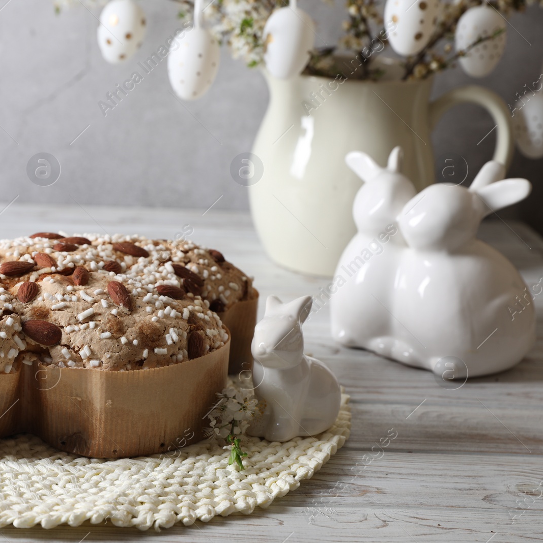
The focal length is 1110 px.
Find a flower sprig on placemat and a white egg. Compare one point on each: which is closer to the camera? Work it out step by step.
Flower sprig on placemat: pixel (232, 421), depth ≈ 70.8 cm
White egg: pixel (194, 63), depth ≈ 88.3 cm
Comparison: 70.8 < 88.3
Closer to the camera: flower sprig on placemat
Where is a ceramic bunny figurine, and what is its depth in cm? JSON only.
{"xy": [434, 279], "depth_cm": 80.7}
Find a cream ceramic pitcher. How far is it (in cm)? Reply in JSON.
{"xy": [322, 147], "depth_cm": 97.2}
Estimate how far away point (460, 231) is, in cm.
79.3
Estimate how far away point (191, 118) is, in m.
1.191
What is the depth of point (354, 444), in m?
0.733
